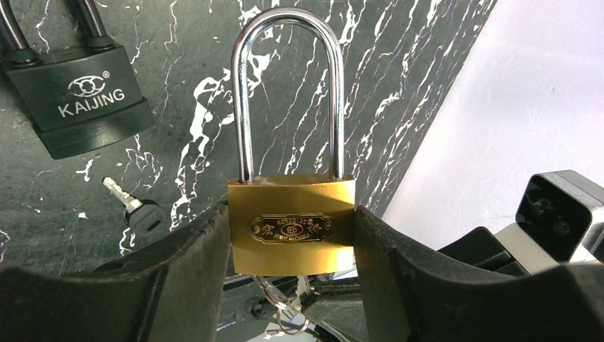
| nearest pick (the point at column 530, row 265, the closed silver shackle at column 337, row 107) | The closed silver shackle at column 337, row 107. |
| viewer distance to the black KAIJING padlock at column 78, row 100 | 154 millimeters. |
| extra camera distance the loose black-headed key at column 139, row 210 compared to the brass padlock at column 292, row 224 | 98 millimeters. |
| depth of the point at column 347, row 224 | 140 millimeters. |
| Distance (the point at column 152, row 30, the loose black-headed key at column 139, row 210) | 130 millimeters. |
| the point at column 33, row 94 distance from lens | 143 millimeters. |
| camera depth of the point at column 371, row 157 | 502 millimeters. |
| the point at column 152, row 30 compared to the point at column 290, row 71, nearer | The point at column 152, row 30. |
